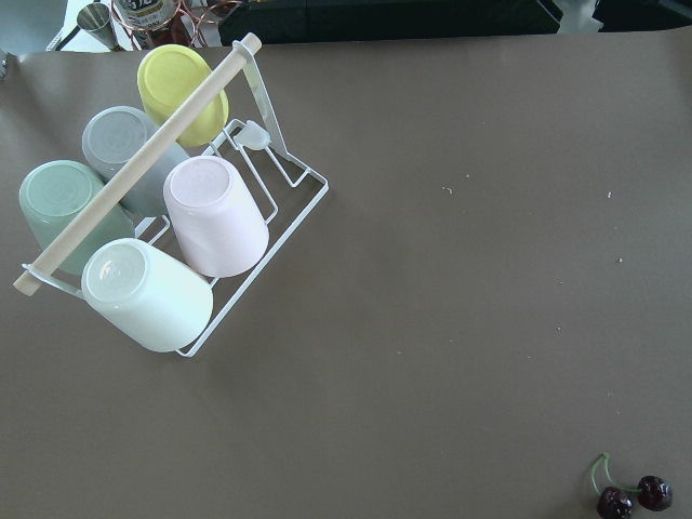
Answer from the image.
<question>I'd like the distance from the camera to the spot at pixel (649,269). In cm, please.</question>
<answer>The spot at pixel (649,269) appears at a camera distance of 49.9 cm.</answer>
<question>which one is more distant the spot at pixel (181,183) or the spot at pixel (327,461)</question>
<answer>Given the spot at pixel (181,183) and the spot at pixel (327,461), the farther one from the lens is the spot at pixel (327,461).</answer>
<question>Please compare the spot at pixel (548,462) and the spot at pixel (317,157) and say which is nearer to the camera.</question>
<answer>The spot at pixel (548,462) and the spot at pixel (317,157) differ in depth, and the closer of them is the spot at pixel (548,462).</answer>
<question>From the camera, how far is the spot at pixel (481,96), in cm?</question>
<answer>Along the camera's viewing axis, the spot at pixel (481,96) is 55.9 cm out.</answer>
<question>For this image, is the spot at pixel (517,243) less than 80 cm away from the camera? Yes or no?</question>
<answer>yes</answer>
